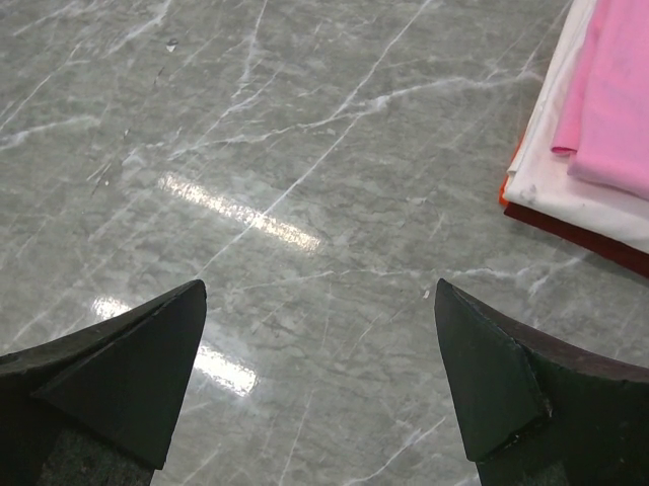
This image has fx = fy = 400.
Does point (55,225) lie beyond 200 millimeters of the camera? Yes
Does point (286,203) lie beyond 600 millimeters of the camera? No
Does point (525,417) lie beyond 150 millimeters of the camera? No
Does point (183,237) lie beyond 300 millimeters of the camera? Yes
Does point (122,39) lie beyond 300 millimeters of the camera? Yes
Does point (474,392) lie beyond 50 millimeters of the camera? Yes
